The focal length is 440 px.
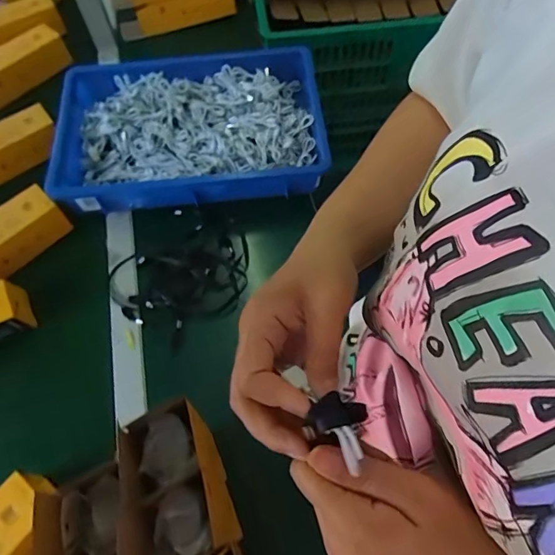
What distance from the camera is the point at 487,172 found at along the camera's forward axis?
187 millimetres

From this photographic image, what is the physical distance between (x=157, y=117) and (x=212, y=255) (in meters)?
0.265

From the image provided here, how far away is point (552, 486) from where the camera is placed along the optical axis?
6.01 inches

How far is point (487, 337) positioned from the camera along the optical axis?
182 mm

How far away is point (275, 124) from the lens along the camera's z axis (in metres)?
0.729

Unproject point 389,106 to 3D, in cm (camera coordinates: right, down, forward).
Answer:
(27.1, -41.1, 107.2)

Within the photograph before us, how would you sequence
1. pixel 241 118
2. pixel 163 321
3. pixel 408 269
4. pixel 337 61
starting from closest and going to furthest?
pixel 408 269, pixel 163 321, pixel 241 118, pixel 337 61

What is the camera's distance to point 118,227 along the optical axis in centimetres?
71.7

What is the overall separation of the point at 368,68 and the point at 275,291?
0.846 metres

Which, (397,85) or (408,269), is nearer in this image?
(408,269)

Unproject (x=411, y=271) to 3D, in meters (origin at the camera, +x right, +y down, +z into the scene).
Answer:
(0.067, -0.003, 0.221)

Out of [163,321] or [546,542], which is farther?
[163,321]

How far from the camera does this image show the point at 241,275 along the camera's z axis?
69.3 cm

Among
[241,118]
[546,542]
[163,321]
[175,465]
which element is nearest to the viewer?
[546,542]

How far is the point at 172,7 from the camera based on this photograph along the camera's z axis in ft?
2.992

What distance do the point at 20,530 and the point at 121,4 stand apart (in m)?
0.921

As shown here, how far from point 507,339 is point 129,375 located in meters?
0.545

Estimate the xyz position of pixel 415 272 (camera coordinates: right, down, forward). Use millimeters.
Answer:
(68, -2, 219)

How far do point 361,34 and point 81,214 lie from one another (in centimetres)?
64.0

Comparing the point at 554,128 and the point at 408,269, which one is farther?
the point at 408,269

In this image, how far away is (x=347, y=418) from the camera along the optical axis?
0.767 feet

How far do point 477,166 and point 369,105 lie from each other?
953 mm

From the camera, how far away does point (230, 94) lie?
2.572ft
